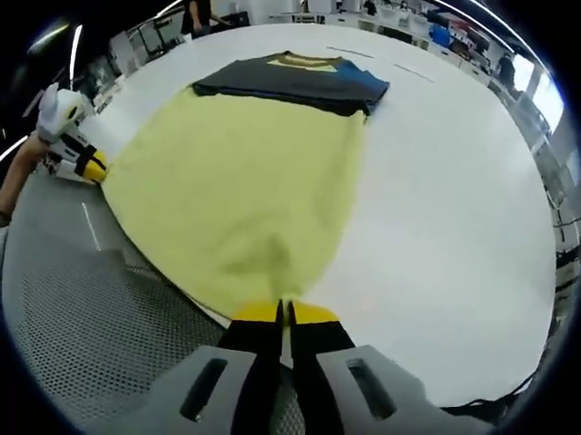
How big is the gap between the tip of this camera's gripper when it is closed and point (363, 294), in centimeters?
4.3

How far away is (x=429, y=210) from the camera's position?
137 millimetres

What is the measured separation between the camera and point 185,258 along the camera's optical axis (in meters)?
0.140

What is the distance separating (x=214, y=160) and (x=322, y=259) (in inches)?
5.61

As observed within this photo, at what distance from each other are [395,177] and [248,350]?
174 millimetres

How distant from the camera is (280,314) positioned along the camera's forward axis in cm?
9.3

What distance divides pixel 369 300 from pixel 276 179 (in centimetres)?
12.1

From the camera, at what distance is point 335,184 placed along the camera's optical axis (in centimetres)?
15.2

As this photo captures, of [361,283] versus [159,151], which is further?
[159,151]

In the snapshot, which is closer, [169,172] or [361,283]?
[361,283]

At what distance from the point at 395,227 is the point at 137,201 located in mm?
263

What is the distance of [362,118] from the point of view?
18.6 centimetres

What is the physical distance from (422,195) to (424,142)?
8.4cm

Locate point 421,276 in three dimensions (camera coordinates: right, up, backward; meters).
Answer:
(0.102, -0.044, -0.115)

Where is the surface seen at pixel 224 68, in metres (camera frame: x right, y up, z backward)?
(-0.135, 0.327, -0.307)

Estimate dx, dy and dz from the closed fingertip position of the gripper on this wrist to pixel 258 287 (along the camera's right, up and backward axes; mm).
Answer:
(-31, 7, 0)

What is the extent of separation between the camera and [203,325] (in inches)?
4.89

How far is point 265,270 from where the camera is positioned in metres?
0.132

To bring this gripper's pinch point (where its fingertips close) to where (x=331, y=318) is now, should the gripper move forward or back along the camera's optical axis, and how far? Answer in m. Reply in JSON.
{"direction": "back", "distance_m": 0.041}

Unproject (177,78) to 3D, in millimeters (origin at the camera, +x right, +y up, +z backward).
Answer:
(-303, 390, -361)

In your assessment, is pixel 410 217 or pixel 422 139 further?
pixel 422 139

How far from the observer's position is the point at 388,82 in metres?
0.236

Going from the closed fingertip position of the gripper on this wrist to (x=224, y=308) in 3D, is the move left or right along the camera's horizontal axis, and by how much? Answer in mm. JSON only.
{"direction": "left", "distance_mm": 56}

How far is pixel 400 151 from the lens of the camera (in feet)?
0.552

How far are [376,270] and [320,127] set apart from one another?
0.154 meters

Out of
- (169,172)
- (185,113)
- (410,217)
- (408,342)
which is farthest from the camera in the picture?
(185,113)

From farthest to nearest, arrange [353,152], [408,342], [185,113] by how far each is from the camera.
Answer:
[185,113]
[353,152]
[408,342]
